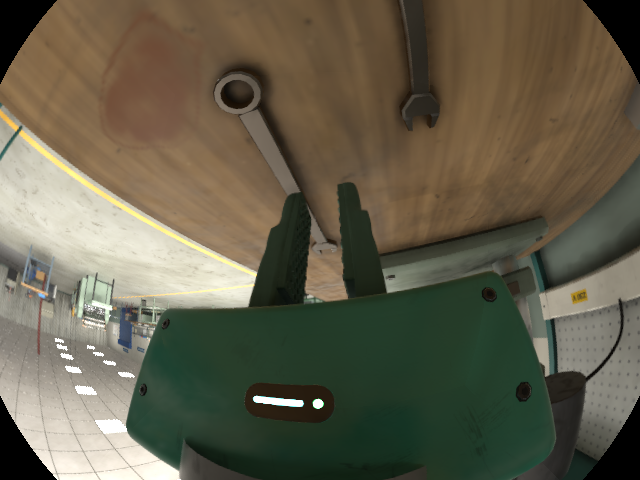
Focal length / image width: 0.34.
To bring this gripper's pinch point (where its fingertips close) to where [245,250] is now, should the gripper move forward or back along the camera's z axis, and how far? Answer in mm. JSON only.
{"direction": "forward", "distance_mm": 90}

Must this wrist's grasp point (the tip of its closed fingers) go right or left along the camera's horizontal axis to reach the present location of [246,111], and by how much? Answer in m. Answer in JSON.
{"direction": "left", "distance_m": 0.035}

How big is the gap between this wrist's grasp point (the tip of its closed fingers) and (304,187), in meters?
0.01

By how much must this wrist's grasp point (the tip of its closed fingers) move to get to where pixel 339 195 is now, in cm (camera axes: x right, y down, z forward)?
(0.8, 1.0, -3.1)

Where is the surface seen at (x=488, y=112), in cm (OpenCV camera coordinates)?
(9.8, -7.4, 8.2)

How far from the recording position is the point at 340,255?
0.27 metres

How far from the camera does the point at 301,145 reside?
0.11m

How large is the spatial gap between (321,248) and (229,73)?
0.19 metres

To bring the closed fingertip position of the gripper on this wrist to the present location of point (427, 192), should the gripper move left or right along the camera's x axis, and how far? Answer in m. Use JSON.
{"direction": "right", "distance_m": 0.085}

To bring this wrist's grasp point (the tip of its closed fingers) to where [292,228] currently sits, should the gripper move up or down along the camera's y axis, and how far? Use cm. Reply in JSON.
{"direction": "down", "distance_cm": 2.8}

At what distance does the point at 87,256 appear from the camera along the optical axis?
83.42 inches

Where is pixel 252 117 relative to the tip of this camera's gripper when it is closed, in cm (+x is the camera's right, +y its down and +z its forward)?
(-3.4, -2.3, -5.8)

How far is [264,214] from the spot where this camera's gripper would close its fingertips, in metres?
0.06

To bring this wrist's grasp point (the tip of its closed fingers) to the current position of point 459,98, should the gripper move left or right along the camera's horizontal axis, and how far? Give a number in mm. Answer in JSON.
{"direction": "right", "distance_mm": 70}

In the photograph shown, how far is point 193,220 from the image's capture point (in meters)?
0.17

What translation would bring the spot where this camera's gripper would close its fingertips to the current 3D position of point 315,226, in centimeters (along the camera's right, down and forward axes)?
(-0.7, 2.1, 4.3)

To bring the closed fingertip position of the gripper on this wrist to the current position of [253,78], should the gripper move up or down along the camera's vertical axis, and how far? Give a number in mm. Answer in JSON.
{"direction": "up", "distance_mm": 31}

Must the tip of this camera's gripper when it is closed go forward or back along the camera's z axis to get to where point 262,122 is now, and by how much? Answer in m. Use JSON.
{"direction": "back", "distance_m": 0.055}
